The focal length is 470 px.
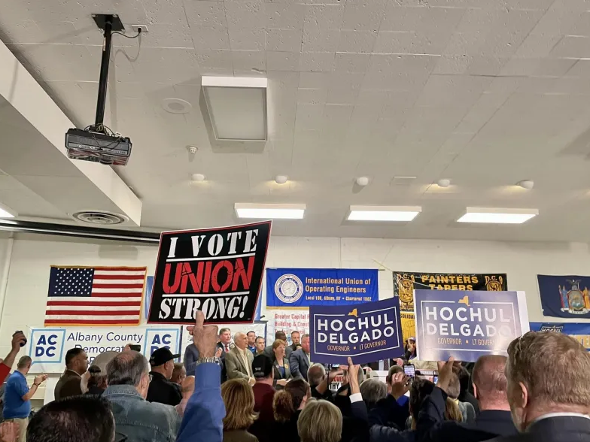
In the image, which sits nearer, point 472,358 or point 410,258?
point 472,358

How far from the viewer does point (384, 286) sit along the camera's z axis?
944 centimetres

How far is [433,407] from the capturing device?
7.25 ft

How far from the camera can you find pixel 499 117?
479cm

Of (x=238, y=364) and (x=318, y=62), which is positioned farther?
(x=238, y=364)

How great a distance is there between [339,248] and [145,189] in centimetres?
420

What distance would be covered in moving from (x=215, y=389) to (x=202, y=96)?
3.41m

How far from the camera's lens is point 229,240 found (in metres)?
2.63

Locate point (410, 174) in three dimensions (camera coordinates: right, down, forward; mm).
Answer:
(1531, -612, 6339)

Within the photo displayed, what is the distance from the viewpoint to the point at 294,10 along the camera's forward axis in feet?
11.0

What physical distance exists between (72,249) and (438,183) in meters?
6.95

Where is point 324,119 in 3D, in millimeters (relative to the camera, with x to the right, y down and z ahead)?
(303, -1034, 4887)

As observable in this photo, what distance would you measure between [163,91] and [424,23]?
92.0 inches

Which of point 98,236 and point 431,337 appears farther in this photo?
point 98,236

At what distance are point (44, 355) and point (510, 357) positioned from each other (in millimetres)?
9083

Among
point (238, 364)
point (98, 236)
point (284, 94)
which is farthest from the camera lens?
point (98, 236)

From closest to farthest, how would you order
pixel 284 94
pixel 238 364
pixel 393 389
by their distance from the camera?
1. pixel 393 389
2. pixel 284 94
3. pixel 238 364

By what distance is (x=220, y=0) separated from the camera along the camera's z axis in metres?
3.25

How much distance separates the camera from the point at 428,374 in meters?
8.50

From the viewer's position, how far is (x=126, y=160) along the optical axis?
381 centimetres

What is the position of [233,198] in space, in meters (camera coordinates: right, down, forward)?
(-0.95, -0.35, 7.34)

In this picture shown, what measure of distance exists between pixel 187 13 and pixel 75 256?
7.14 metres

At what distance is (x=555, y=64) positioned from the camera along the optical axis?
393 cm
